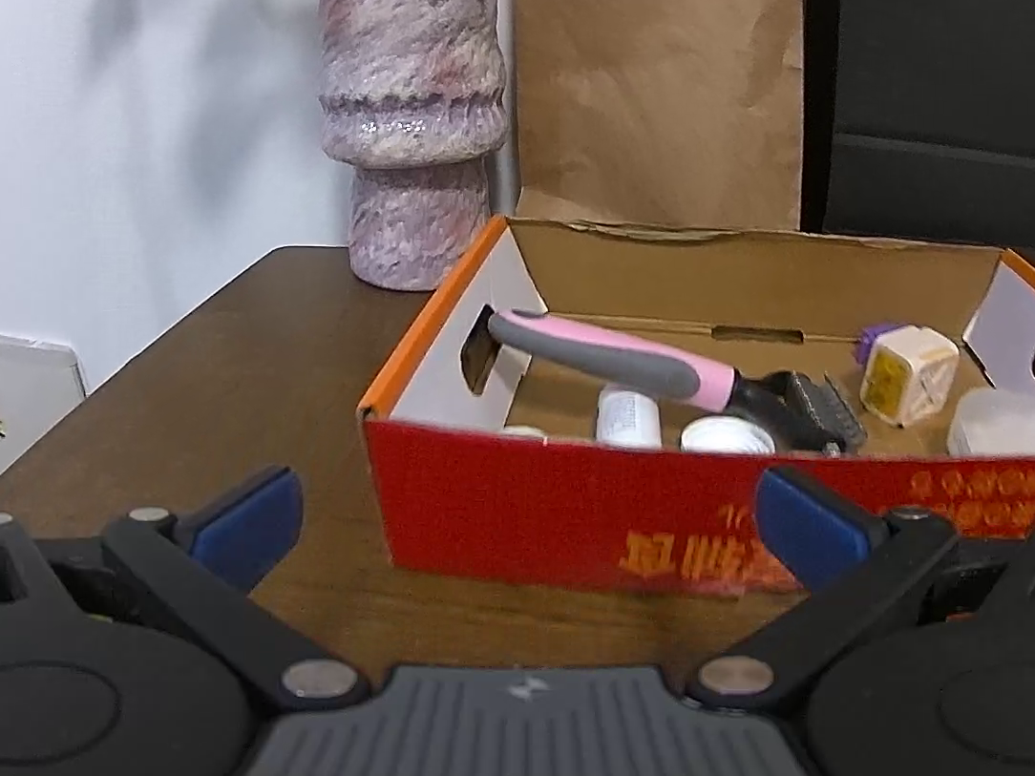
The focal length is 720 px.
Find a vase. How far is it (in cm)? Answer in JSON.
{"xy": [415, 78], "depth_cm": 42.7}
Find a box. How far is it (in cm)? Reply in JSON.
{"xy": [474, 500], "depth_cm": 22.9}
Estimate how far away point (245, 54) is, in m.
0.567
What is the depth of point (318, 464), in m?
0.314
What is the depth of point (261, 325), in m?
0.451
